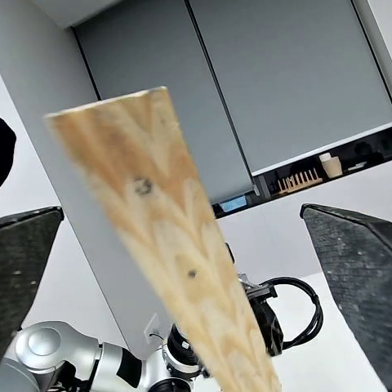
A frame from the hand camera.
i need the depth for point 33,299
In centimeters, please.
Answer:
7.2 cm
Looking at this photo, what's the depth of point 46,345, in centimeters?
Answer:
31.1 cm
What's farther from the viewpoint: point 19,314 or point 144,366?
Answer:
Point 144,366
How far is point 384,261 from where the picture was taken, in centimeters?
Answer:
6.3 cm
